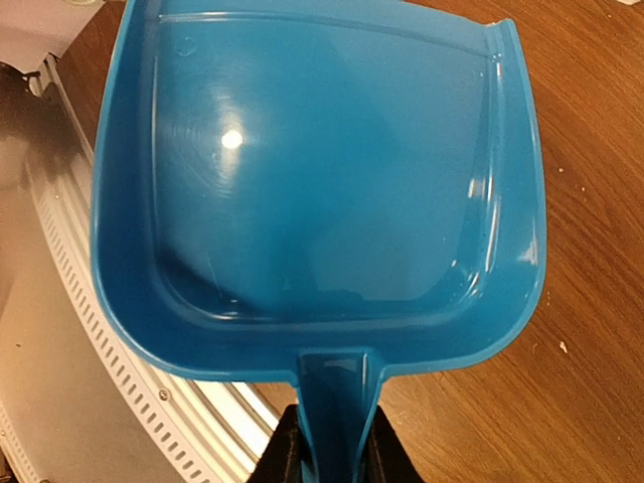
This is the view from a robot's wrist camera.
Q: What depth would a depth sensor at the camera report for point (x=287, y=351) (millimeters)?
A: Around 75 millimeters.
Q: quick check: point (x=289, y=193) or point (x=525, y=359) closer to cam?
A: Point (x=289, y=193).
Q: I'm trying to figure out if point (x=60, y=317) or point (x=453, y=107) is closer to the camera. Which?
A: Point (x=453, y=107).
